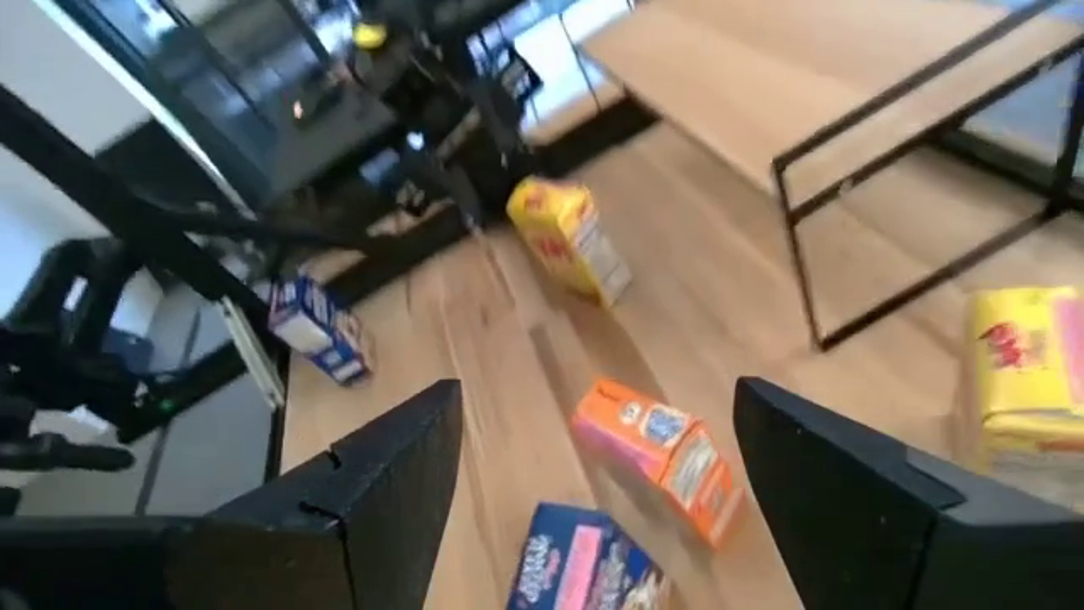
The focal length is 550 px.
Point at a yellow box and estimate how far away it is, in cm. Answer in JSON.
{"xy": [551, 205], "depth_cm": 47.3}
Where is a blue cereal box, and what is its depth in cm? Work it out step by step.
Position in the image: (317, 327)
Edge pixels: (274, 289), (366, 372)
Apparent span = sqrt((366 - 274)^2 + (372 - 289)^2) = 124 px
Real span: about 13.4 cm
Distance from the camera = focal length * real span / apparent span = 550 * 13.4 / 124 = 59.4 cm
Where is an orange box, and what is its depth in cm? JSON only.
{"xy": [652, 441], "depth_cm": 29.2}
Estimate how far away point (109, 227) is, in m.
0.59
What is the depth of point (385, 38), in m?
0.48
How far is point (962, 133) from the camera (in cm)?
47.4
